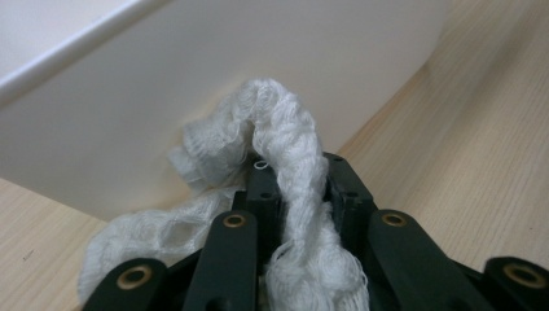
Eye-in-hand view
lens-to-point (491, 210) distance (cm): 15.9
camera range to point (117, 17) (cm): 6.2
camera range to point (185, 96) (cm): 8.3
